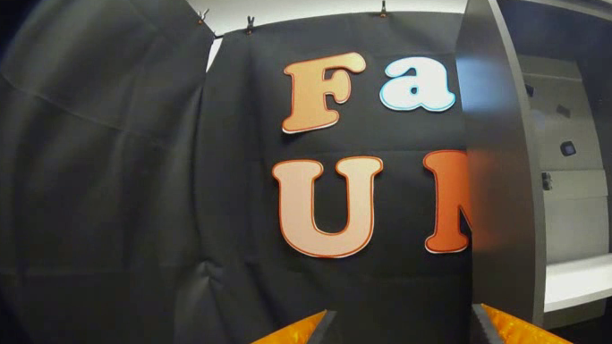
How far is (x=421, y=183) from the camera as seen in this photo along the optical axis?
0.687m

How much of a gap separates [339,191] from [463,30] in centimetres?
57.0

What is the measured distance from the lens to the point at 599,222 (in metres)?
0.382

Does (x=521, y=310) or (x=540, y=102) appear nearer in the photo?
(x=521, y=310)

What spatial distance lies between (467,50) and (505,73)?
0.260m

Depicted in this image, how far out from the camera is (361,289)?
2.300 feet

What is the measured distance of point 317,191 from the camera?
0.786 metres

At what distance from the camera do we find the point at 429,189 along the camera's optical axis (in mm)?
675

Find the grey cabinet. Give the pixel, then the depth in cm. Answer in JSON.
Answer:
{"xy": [497, 171], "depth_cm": 38.2}

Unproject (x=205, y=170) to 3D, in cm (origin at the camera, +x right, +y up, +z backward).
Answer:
(-32.1, 0.8, -86.1)

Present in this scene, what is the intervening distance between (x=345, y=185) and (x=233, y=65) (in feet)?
2.165

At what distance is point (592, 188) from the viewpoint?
402 mm

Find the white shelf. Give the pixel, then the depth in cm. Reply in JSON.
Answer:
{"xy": [607, 274], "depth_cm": 22.0}

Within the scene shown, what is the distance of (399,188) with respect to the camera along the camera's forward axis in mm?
706

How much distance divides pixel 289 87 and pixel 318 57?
0.507 ft

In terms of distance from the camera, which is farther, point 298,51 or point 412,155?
point 298,51

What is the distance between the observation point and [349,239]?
28.75 inches

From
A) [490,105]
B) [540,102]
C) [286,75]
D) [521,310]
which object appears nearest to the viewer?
[521,310]

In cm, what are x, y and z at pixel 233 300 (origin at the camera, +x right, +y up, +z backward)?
(-25.6, -43.2, -78.5)
